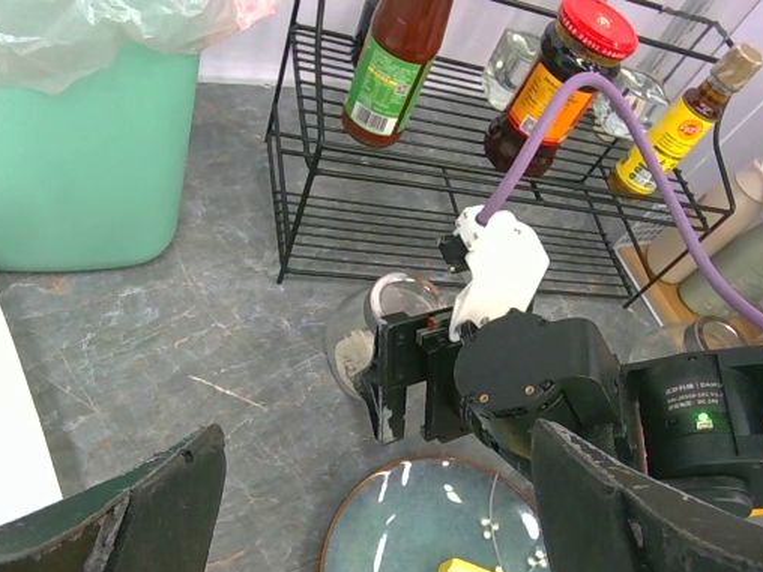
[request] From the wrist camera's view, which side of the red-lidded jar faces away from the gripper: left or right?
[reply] Right.
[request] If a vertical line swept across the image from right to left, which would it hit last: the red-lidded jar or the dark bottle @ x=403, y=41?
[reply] The dark bottle.
